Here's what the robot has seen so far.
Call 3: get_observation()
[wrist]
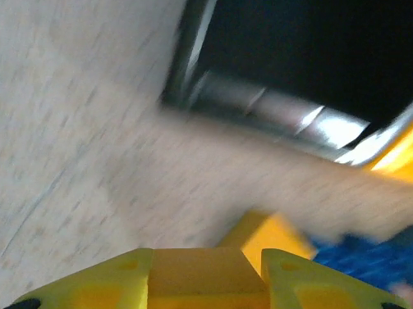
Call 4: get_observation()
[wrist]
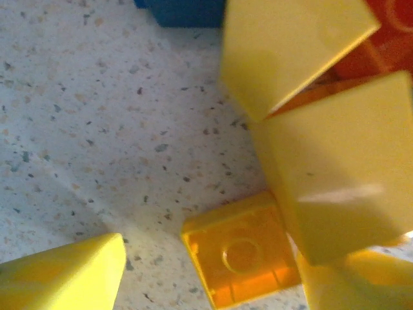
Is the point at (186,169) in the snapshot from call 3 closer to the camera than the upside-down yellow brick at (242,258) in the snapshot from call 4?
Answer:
no
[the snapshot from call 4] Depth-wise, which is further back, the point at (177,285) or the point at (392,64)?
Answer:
the point at (177,285)
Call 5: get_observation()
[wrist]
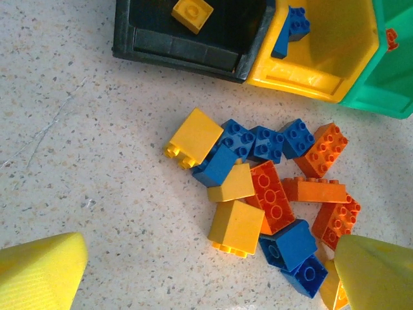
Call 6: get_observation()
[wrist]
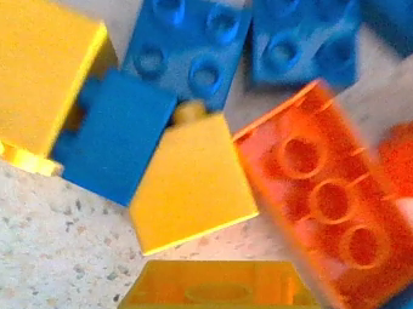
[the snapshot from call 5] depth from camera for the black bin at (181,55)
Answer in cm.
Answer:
21.2 centimeters
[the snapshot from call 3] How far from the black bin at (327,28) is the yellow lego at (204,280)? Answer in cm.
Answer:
19.7 centimeters
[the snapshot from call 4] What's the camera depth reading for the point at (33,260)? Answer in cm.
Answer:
7.0 centimeters
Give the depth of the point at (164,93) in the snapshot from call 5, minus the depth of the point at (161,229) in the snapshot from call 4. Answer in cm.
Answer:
14.5 centimeters
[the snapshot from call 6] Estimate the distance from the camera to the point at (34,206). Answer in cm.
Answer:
14.9 centimeters
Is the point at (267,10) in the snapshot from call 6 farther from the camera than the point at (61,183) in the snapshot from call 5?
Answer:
no
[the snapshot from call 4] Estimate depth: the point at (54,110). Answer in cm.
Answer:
8.4 centimeters
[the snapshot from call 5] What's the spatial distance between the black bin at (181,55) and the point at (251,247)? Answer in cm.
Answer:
17.3 centimeters
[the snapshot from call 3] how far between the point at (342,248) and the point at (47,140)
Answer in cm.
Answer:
18.1 centimeters
